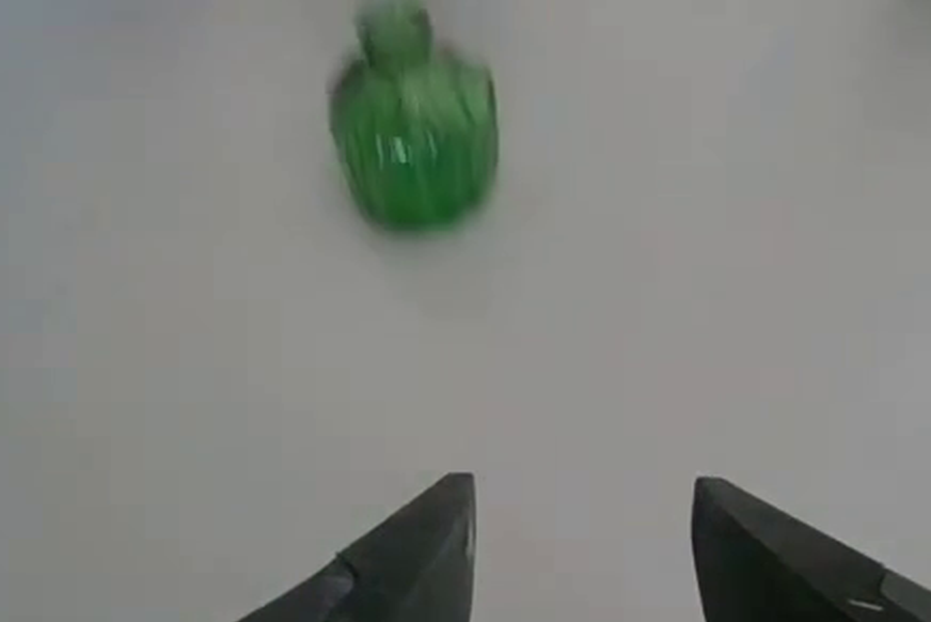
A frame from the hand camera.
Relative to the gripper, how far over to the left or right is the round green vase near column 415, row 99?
Roughly 0.051 meters to the left.
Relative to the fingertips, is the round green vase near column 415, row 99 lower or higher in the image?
The round green vase near column 415, row 99 is higher in the image.
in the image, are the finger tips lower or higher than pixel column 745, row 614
In the image, the finger tips appear higher than pixel column 745, row 614.
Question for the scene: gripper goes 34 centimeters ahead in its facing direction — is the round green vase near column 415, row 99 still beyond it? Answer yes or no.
No
